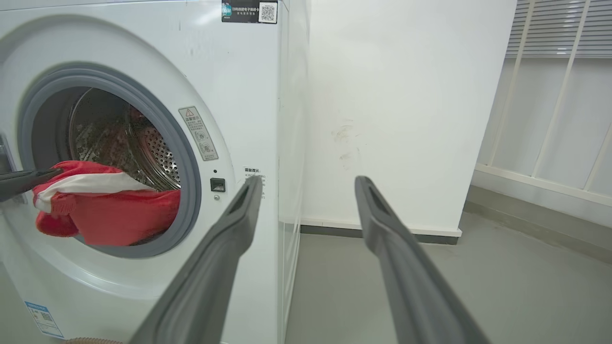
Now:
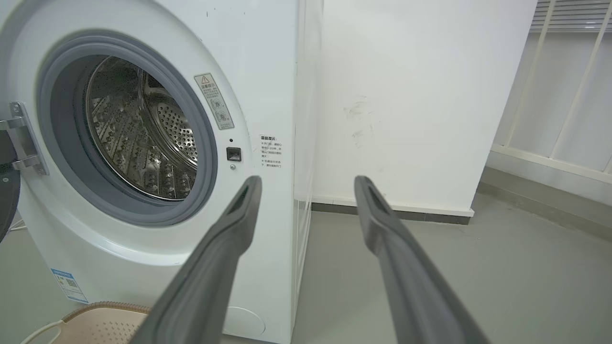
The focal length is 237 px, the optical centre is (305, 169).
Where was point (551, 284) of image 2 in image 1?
[541, 304]
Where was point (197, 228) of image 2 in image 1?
[180, 259]
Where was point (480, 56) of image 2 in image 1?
[459, 82]
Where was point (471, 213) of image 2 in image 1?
[459, 233]
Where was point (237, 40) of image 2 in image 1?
[221, 76]
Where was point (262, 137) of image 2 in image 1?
[246, 169]
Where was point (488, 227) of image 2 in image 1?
[477, 246]
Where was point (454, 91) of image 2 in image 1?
[436, 115]
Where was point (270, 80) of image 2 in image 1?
[253, 115]
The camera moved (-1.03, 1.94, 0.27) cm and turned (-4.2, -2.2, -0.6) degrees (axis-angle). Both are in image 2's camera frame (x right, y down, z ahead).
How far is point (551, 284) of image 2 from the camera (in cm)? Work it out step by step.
Same point in image 1: (541, 304)
Lens distortion: too large to triangulate
Depth by eye ≈ 73.1 cm
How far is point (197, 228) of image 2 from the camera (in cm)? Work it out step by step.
Same point in image 1: (180, 259)
Lens distortion: small
Corrected for the turn = (180, 259) rotated by (4.2, 2.2, 0.6) degrees = (193, 237)
Shift in y = 237 − 228 = 9 px, too small to triangulate
Depth by eye ≈ 45.5 cm
